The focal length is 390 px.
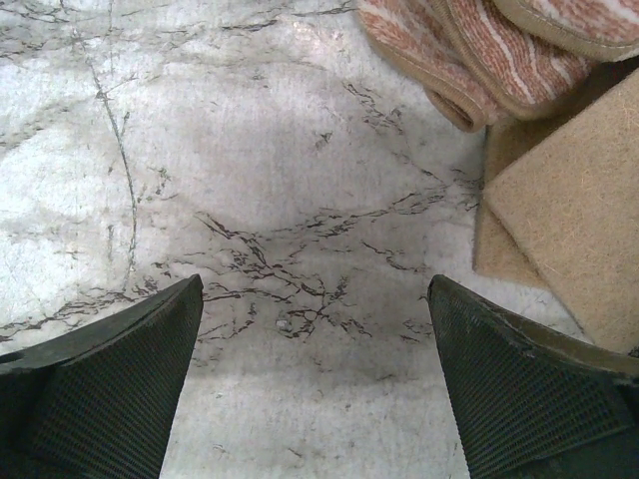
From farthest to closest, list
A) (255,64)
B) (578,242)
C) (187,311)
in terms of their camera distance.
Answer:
(255,64)
(578,242)
(187,311)

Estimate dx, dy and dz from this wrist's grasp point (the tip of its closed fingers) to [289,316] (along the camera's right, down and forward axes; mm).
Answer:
(-9, 16, 29)

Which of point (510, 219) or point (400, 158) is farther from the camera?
point (400, 158)

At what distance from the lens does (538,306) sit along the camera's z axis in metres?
0.183

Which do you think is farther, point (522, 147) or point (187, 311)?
point (522, 147)

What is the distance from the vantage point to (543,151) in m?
0.160

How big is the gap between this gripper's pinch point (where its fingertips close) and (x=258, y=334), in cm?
4.2

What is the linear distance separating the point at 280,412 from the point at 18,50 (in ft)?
0.755

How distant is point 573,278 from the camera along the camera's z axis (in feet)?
0.545

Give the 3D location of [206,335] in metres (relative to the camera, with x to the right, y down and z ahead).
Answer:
(-0.051, 0.042, 0.173)

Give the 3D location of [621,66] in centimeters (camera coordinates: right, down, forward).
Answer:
(14.1, -8.2, 18.2)

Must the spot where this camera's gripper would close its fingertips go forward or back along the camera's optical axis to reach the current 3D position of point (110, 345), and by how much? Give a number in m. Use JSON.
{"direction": "back", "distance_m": 0.066}

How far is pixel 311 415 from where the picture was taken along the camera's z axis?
0.167m

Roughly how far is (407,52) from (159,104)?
130mm

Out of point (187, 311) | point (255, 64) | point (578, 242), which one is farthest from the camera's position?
point (255, 64)

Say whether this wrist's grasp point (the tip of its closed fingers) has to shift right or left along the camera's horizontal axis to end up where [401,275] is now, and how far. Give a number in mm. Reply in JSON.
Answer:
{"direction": "right", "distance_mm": 43}

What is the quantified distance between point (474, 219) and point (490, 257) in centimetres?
2.2

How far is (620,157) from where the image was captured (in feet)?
0.505

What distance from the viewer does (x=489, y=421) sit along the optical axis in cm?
9.8

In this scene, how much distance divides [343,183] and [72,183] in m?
0.132

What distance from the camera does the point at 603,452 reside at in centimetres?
6.3

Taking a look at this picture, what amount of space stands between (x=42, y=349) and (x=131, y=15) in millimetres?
206

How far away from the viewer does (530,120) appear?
7.58 inches

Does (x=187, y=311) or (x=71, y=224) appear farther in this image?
(x=71, y=224)

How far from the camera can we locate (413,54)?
196mm

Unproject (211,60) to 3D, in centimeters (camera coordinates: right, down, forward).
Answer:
(-6.0, -9.8, 21.1)

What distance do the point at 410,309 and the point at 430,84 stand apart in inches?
4.38
